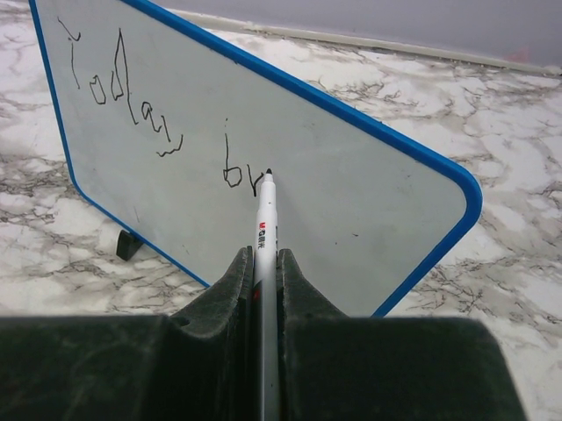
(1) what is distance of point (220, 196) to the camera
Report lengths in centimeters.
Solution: about 23.3 cm
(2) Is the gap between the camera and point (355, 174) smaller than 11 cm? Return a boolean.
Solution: false
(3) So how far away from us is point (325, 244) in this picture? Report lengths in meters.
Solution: about 0.207 m
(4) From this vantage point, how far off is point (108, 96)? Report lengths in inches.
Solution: about 9.3 in
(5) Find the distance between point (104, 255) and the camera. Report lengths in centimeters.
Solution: about 33.3 cm
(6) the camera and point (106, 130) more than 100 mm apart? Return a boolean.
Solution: true
